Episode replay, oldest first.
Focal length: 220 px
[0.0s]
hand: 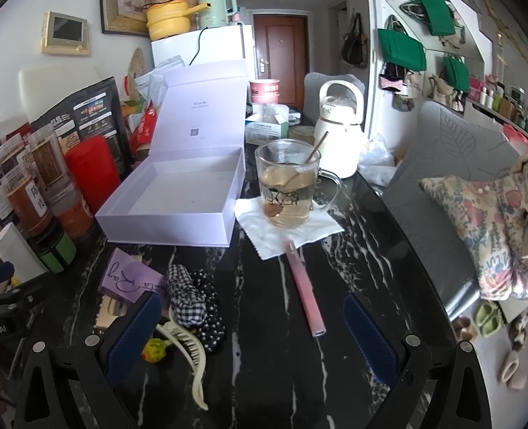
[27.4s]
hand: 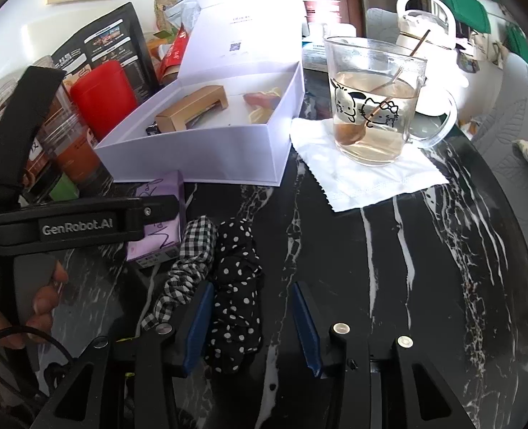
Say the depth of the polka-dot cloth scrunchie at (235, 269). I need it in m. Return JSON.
{"result_m": 0.117}
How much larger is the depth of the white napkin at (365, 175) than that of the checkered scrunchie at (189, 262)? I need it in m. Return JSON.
{"result_m": 0.053}
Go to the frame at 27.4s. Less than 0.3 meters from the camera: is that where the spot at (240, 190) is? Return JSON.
{"result": true}
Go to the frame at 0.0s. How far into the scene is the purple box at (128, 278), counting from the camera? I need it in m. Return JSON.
{"result_m": 0.181}
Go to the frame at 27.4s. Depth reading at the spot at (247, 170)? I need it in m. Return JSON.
{"result_m": 0.185}
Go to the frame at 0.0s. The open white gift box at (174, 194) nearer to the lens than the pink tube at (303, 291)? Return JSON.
{"result": false}
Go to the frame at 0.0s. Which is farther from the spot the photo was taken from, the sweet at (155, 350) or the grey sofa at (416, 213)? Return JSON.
{"result": "grey sofa"}
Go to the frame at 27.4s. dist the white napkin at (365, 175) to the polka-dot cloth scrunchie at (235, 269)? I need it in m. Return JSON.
{"result_m": 0.137}
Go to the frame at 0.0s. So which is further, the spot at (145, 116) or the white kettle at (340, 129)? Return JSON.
{"result": "spot at (145, 116)"}
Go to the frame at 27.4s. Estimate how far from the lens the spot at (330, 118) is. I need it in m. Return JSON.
{"result_m": 0.238}
